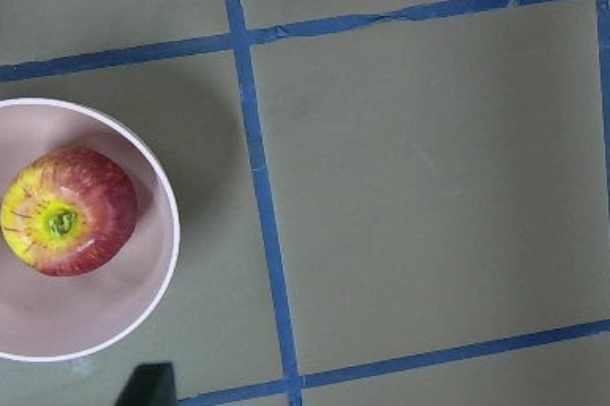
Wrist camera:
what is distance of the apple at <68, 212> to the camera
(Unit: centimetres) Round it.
about 40 centimetres
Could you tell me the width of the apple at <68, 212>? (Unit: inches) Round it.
about 3 inches
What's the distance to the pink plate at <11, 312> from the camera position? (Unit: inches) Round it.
about 17 inches
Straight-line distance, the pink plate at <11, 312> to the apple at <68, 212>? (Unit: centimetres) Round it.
about 8 centimetres
